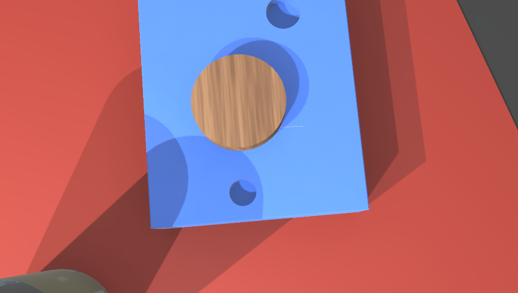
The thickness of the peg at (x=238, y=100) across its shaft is 5.0 cm.
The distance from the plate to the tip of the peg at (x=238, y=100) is 1.2 cm.
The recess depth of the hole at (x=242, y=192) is 0.8 cm.
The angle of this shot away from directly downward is 9°.
